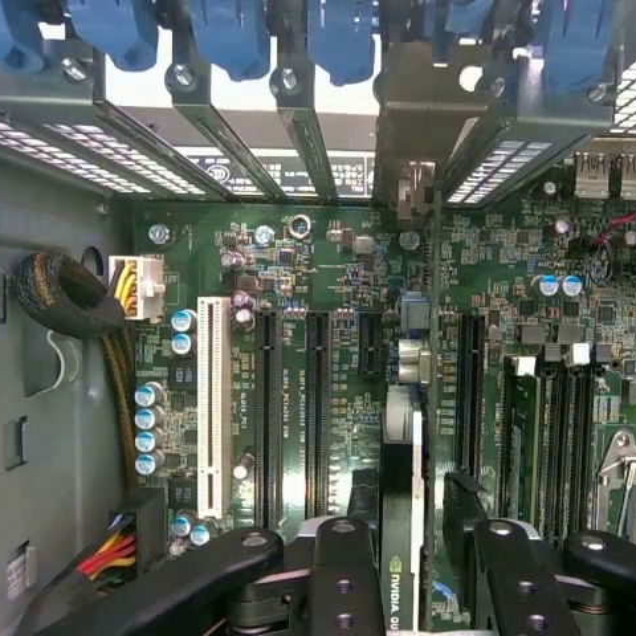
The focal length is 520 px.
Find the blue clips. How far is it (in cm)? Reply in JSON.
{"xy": [231, 35], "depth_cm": 8.8}
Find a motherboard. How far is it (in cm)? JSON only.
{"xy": [322, 265], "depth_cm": 21.2}
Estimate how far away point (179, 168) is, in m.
0.157
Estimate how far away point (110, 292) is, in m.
0.176
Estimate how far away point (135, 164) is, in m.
0.151
